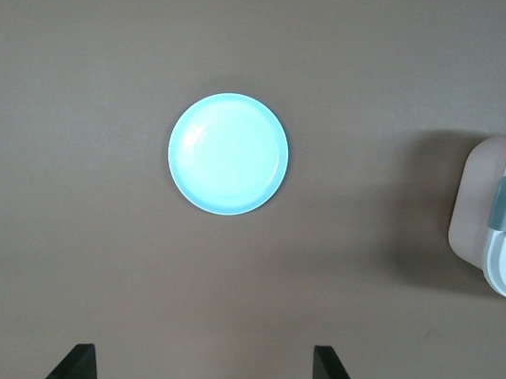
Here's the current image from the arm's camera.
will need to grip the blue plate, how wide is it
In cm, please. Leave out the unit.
18.4
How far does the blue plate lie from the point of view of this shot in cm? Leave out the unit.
57.3
